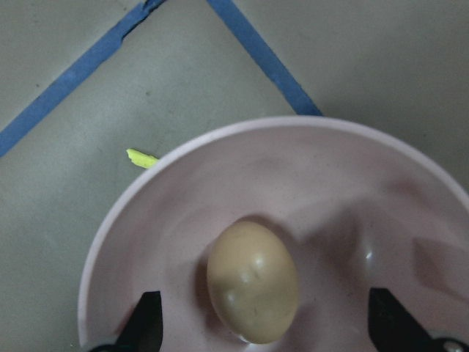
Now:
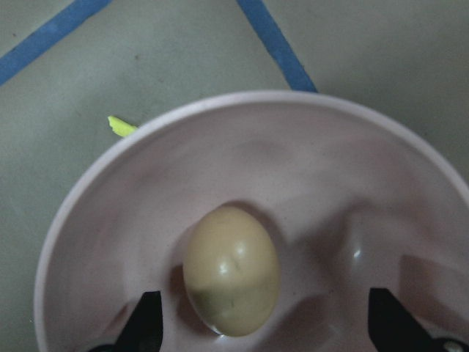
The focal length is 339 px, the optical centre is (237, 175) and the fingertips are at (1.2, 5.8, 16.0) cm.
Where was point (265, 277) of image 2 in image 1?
[284, 284]
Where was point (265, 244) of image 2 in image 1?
[281, 253]
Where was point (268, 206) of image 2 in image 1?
[281, 217]
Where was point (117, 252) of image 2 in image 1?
[147, 273]
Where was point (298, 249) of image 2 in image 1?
[314, 256]
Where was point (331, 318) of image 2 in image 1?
[353, 320]
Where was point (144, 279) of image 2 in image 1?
[173, 296]
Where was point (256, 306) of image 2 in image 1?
[277, 312]
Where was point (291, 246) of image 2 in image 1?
[307, 253]
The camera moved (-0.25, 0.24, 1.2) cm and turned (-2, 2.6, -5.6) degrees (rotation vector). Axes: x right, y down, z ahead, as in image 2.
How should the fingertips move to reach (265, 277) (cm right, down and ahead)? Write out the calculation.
Match in image 1: (284, 284)
Lens distortion: small
Without the rotation = (284, 284) rotated by (2, -2.6, 5.6) degrees = (258, 274)
Shift in x = 258 - 265 = -7 px, too small to triangulate
Depth ~ 14.5 cm
Right of the camera = (x - centre x) * depth / focal length = (265 - 237) * 14.5 / 339 = 1.2 cm
Down from the camera = (y - centre y) * depth / focal length = (277 - 175) * 14.5 / 339 = 4.4 cm
From the fingertips = (right, down, depth) - fingertips = (1.2, 4.4, 14.5) - (1.2, 5.8, 16.0) = (0.0, -1.4, -1.5) cm
Between the fingers? maybe
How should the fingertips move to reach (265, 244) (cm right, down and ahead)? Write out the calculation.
Match in image 1: (281, 253)
Lens distortion: small
Without the rotation = (281, 253) rotated by (2, -2.6, 5.6) degrees = (258, 243)
Shift in x = 258 - 265 = -7 px, too small to triangulate
Depth ~ 14.7 cm
Right of the camera = (x - centre x) * depth / focal length = (265 - 237) * 14.7 / 339 = 1.2 cm
Down from the camera = (y - centre y) * depth / focal length = (244 - 175) * 14.7 / 339 = 3.0 cm
From the fingertips = (right, down, depth) - fingertips = (1.2, 3.0, 14.7) - (1.2, 5.8, 16.0) = (0.0, -2.8, -1.3) cm
Between the fingers? no
